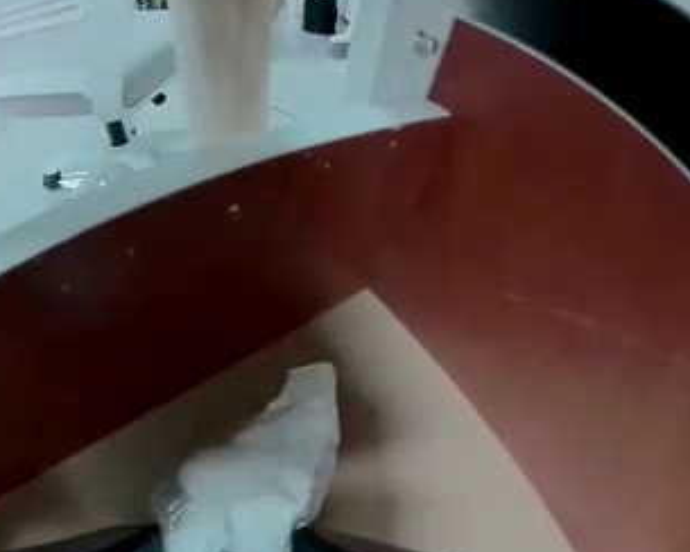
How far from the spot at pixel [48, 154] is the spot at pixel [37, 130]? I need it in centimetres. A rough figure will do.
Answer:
Approx. 25 centimetres
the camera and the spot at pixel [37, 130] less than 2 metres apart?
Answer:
Yes
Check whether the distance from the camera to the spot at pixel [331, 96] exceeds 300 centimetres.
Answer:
No
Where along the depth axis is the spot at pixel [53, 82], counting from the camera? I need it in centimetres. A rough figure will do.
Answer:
Approx. 43 centimetres
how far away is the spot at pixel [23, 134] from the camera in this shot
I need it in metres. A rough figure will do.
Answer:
Approx. 0.94 metres
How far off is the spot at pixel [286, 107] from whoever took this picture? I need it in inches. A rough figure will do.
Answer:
Approx. 52 inches
